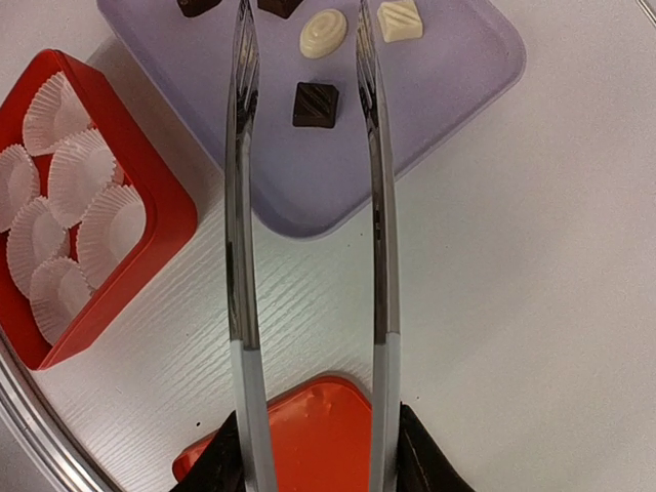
Input: checking depth order, the lid @ column 308, row 440 or the box @ column 132, row 173 nearer the camera? Reply in plain English.
Output: Checking the lid @ column 308, row 440 against the box @ column 132, row 173, the one with less depth is the box.
Input: At what distance from the camera does the round white chunk @ column 326, row 33 appear? Reply in plain English.
Output: The camera is separated from the round white chunk @ column 326, row 33 by 198 mm.
Input: Estimate the distance from the camera to the dark chunk @ column 315, row 104. Reply in plain English.
Output: The camera is separated from the dark chunk @ column 315, row 104 by 199 mm.
Input: Please report the distance between the lens and the surface at column 352, row 247. Reply in plain English.
Output: Measured from the camera, the surface at column 352, row 247 is 222 mm away.
Input: Estimate the camera's range to the surface at column 584, row 322. Reply in plain English.
Output: Relative to the camera, the surface at column 584, row 322 sits at a depth of 210 mm.
Input: depth of the surface at column 543, row 343
Reply in plain English.
Output: The depth at the surface at column 543, row 343 is 215 mm.
